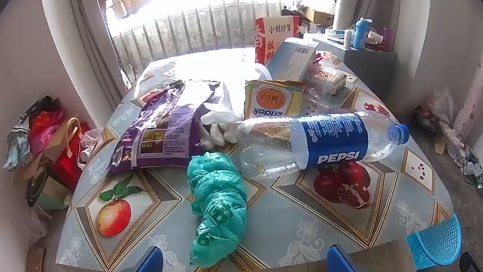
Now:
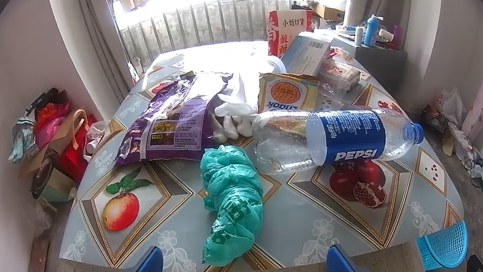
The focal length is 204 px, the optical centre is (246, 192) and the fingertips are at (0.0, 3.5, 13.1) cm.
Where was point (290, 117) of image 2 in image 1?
[271, 123]
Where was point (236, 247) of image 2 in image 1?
[220, 248]
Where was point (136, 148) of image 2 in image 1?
[128, 156]
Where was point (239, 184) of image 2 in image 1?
[223, 189]
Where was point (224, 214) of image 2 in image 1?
[209, 217]
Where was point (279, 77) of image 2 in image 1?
[264, 84]
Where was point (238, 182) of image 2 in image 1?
[222, 187]
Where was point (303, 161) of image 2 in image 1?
[287, 165]
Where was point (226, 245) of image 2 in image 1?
[211, 246]
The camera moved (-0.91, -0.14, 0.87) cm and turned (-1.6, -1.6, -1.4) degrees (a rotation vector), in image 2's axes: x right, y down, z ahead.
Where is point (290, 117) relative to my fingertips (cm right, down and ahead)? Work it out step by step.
Same point in image 1: (271, 123)
Lens distortion: too large to triangulate
Depth by eye ≈ 19.9 cm
Right of the camera ≈ 4.6 cm
Down from the camera ≈ -7.8 cm
From the fingertips = (right, down, depth) - fingertips = (4.6, -7.8, 19.9) - (0.0, 3.5, 13.1) = (4.6, -11.3, 6.8) cm
Would closing now pinch that exact spot? no
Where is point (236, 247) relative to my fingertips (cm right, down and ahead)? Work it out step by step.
Same point in image 1: (220, 248)
Lens distortion: too large to triangulate
Depth by eye ≈ 15.1 cm
Right of the camera = (x - centre x) * depth / focal length = (236 - 246) * 15.1 / 204 = -0.7 cm
Down from the camera = (y - centre y) * depth / focal length = (247 - 192) * 15.1 / 204 = 4.1 cm
From the fingertips = (right, down, depth) - fingertips = (-0.7, 4.1, 15.1) - (0.0, 3.5, 13.1) = (-0.7, 0.6, 2.0) cm
Would closing now pinch that exact spot? no
